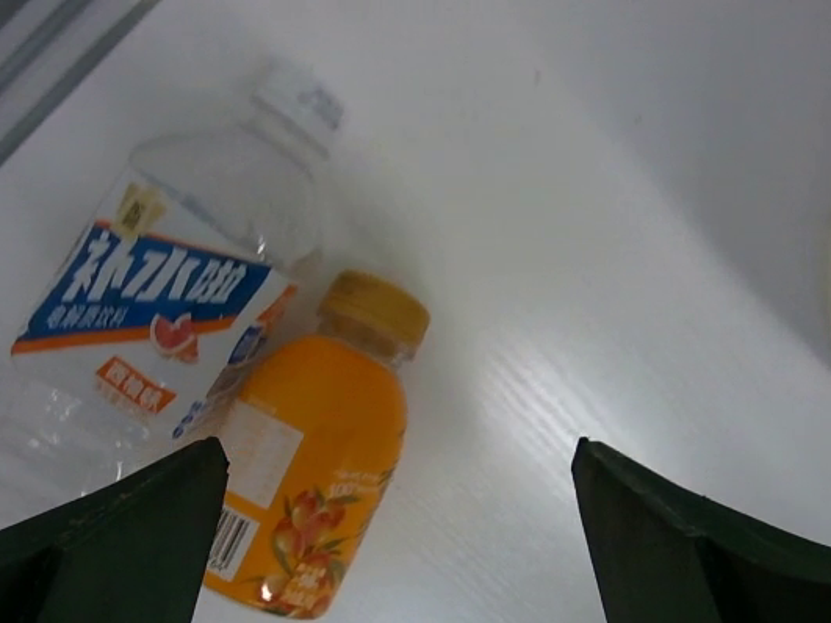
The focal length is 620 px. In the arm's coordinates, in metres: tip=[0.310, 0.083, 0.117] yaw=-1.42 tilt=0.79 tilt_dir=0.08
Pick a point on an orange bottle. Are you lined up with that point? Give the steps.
Orange bottle: at (313, 431)
Going straight down, the gripper lands at: (390, 414)
Offset right in the picture ≈ -0.026 m
Offset up in the picture ≈ -0.003 m
Picture right, in the arm's axes = (cos(yaw), sin(yaw)) = (cos(-1.42), sin(-1.42)) = (0.150, -0.989)
Picture up, in the arm's axes = (-sin(yaw), cos(yaw)) = (0.989, 0.150)
Move = offset right · picture right + offset up · picture up = -0.026 · (0.150, -0.989) + (-0.003) · (0.989, 0.150) = (-0.007, 0.025) m
Target = tip + move = (0.310, 0.083) + (-0.007, 0.025) = (0.303, 0.108) m
Length of the move = √((-0.007)² + 0.025²) = 0.026 m
Lined up (within 0.02 m)? 0.026 ≥ 0.02, so no
